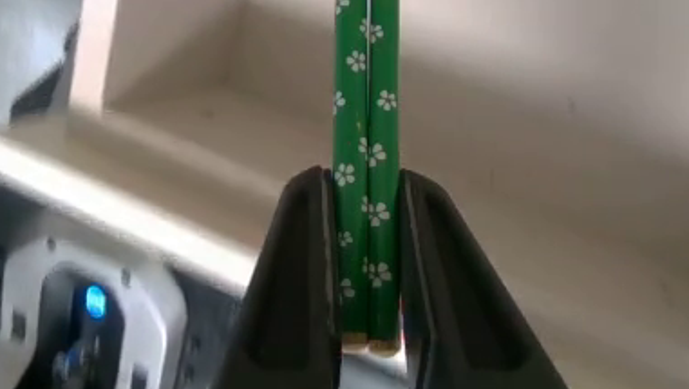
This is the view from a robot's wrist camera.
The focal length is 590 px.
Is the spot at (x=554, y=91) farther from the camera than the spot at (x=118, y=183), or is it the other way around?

The spot at (x=554, y=91).

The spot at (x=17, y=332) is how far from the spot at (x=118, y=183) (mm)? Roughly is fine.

About 203 millimetres.

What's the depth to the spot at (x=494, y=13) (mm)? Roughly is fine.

About 349 millimetres.

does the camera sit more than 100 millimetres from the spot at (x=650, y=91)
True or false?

True.

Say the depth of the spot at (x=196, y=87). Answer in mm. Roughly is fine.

About 361 millimetres.

